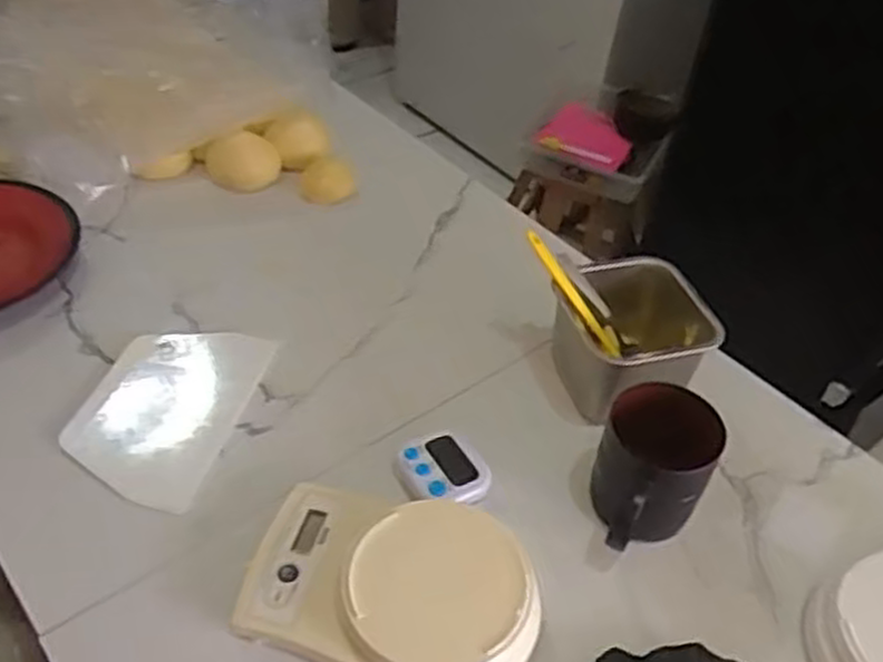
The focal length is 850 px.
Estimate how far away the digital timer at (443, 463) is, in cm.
67.0
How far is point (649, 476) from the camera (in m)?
0.599
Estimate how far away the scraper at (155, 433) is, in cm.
71.5
